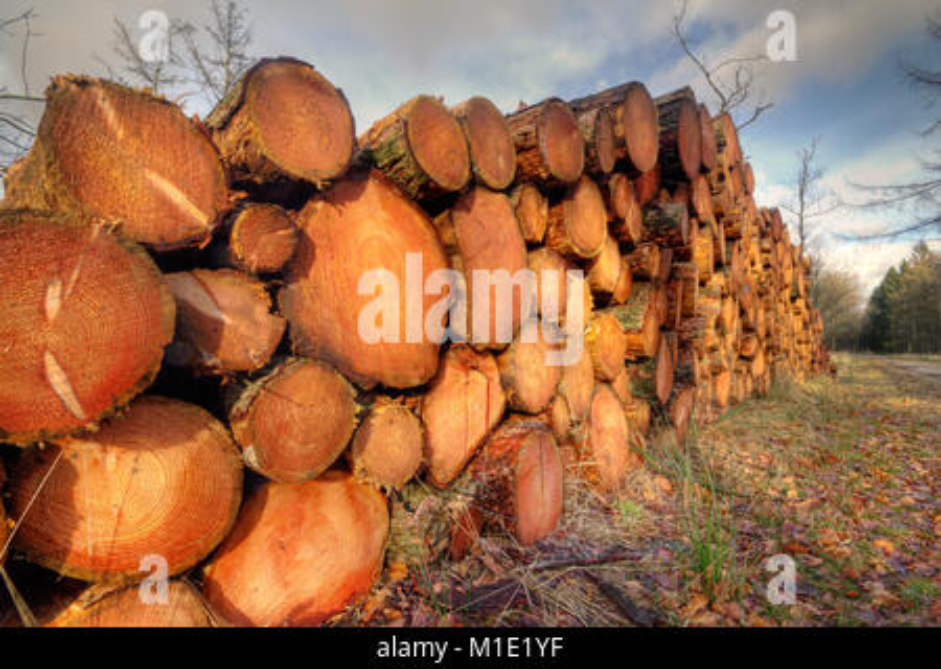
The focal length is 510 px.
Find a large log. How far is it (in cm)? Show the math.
Position in the image: (130, 494)
Edges: (17, 532), (239, 460)
Size in the image = sqrt((239 - 17)**2 + (532 - 460)**2) = 233 px
Actual size ~ 36.0 cm
Distance from the camera = focal length * actual size / size in the image = 510 * 36.0 / 233 = 78.8 cm
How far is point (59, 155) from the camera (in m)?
0.740
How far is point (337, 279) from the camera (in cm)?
104.8
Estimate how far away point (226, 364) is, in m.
0.877
